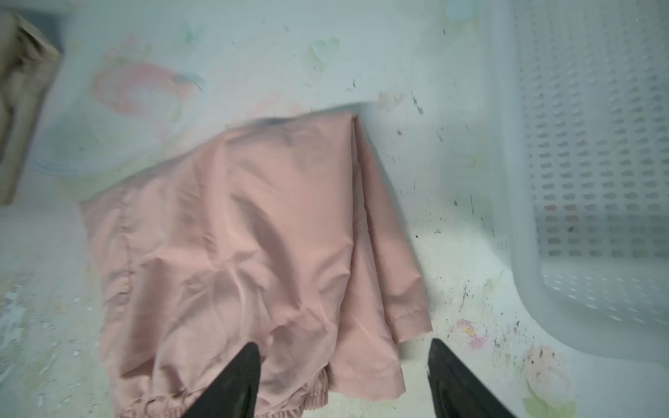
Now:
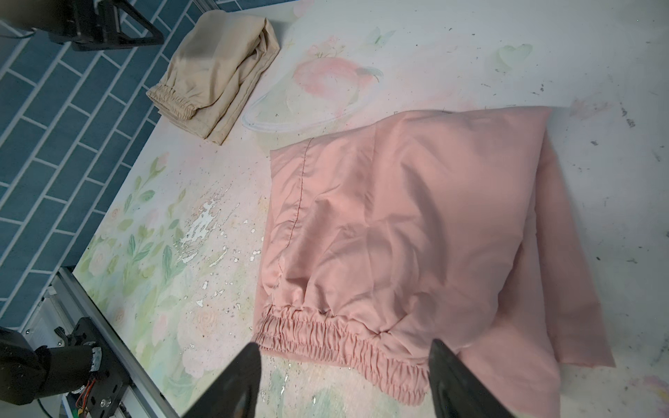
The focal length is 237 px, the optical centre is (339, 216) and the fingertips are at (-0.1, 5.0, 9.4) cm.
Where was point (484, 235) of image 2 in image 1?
[322, 250]
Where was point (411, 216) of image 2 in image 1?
[252, 251]
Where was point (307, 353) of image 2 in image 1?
out of view
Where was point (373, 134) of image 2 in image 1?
[192, 168]
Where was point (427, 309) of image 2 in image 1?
[283, 345]
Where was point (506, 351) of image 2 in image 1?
[361, 349]
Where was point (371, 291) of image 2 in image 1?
[223, 351]
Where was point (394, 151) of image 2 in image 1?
[223, 181]
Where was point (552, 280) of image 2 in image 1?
[386, 269]
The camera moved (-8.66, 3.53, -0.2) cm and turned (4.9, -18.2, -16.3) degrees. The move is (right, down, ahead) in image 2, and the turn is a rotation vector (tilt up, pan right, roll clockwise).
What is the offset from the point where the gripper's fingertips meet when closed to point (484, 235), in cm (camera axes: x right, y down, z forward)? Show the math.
Same point in image 1: (322, 250)
Lens distortion: small
Without the rotation = (322, 250) rotated by (-4.9, 18.2, 16.3) degrees = (385, 276)
Shift in x = 385 − 484 = -99 px
Pixels from centre = 385 − 339 = 46 px
Depth = (focal length × move right − pixels from centre × move ahead) ÷ shift = (237 × (-8.66) − 46 × (-0.2)) ÷ (-99) = (-2052.42 − (-9.2)) ÷ (-99) = -2043.22 ÷ (-99) = 20.6 cm
Right of the camera = (x − centre x) × depth ÷ focal length = (484 − 339) × 20.6 ÷ 237 = 12.6 cm
Down from the camera = (y − centre y) × depth ÷ focal length = (235 − 216) × 20.6 ÷ 237 = 1.7 cm
From the fingertips = (right, down, depth) − fingertips = (12.6, 1.7, 20.6) − (-0.1, 5.0, 9.4) = (12.7, -3.3, 11.2) cm
Would the fingertips close on that exact spot? no
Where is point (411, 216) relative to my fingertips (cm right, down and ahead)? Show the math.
Same point in image 1: (252, 251)
Lens distortion: small
Without the rotation = (252, 251) rotated by (-4.9, 18.2, 16.3) degrees = (321, 255)
Shift in x = 321 − 411 = -90 px
Pixels from centre = 321 − 339 = -18 px
Depth = (focal length × move right − pixels from centre × move ahead) ÷ shift = (237 × (-8.66) − (-18) × (-0.2)) ÷ (-90) = (-2052.42 − 3.6) ÷ (-90) = -2056.02 ÷ (-90) = 22.8 cm
Right of the camera = (x − centre x) × depth ÷ focal length = (411 − 339) × 22.8 ÷ 237 = 6.9 cm
Down from the camera = (y − centre y) × depth ÷ focal length = (216 − 216) × 22.8 ÷ 237 = 0.0 cm
From the fingertips = (right, down, depth) − fingertips = (6.9, 0.0, 22.8) − (-0.1, 5.0, 9.4) = (7.0, -5.0, 13.4) cm
Would the fingertips close on that exact spot? no
